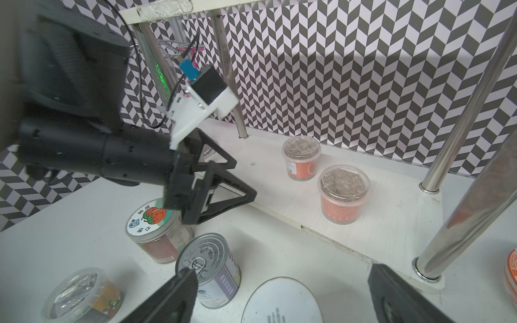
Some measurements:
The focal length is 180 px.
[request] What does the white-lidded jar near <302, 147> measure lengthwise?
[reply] 0.097 m
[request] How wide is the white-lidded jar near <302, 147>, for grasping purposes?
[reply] 0.065 m
